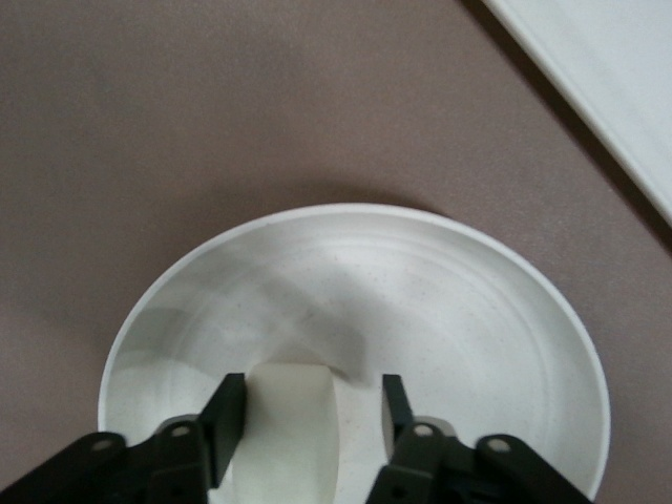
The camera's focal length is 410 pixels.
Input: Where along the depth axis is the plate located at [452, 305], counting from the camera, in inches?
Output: approx. 6.2 inches
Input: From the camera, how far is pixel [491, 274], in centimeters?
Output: approx. 14.8 centimeters
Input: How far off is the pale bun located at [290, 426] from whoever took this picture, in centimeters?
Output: approx. 14.5 centimeters
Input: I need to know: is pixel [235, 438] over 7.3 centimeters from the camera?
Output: yes
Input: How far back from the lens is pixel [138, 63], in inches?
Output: approx. 5.7 inches
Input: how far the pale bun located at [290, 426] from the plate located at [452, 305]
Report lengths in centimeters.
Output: approx. 7.5 centimeters
